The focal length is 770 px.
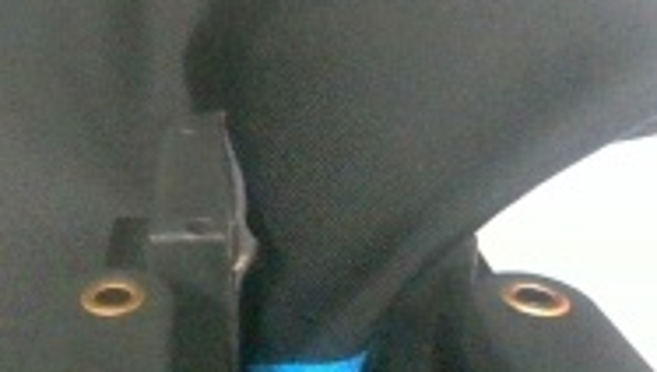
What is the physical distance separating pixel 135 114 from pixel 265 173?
0.097ft

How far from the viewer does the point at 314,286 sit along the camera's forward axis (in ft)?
0.267

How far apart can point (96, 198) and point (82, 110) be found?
1.4 centimetres

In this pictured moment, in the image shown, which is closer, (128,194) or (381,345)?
(381,345)

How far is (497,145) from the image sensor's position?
3.20 inches

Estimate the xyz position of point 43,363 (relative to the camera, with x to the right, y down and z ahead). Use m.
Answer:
(-0.023, 0.014, 0.060)

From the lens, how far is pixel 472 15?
8.8 centimetres

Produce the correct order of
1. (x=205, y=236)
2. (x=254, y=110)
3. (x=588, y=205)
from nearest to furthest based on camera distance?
(x=205, y=236)
(x=254, y=110)
(x=588, y=205)

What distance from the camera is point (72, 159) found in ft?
0.361

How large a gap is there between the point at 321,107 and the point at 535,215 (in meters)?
0.076

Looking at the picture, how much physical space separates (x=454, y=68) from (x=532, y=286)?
26 millimetres

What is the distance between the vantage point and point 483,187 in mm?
80

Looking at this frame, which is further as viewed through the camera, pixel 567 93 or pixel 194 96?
pixel 194 96

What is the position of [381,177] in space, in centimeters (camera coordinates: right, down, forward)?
(0.5, -0.1, 8.4)

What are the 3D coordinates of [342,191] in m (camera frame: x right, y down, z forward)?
(0.001, 0.000, 0.085)

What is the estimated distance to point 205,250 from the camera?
0.237 ft

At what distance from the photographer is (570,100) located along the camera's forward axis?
8.1cm

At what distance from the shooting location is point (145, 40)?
4.36 inches

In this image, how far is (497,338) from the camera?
0.067 metres

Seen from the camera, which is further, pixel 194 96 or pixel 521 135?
pixel 194 96

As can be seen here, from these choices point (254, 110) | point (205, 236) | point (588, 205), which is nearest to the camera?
point (205, 236)
